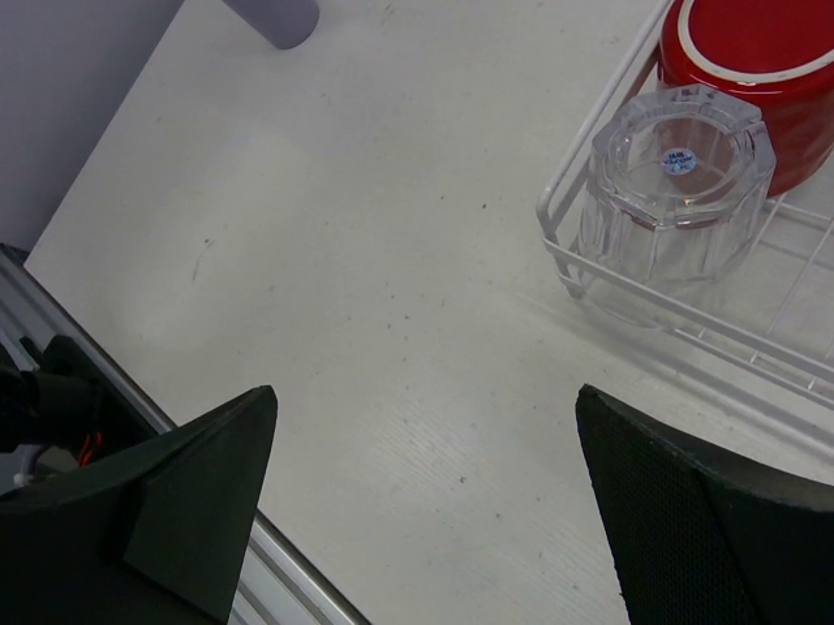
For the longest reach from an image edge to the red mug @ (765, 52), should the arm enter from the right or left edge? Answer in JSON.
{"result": "left"}
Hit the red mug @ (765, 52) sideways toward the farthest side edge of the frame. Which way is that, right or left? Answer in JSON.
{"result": "left"}
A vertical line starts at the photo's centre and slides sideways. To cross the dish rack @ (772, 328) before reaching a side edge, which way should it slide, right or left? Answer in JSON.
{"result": "right"}
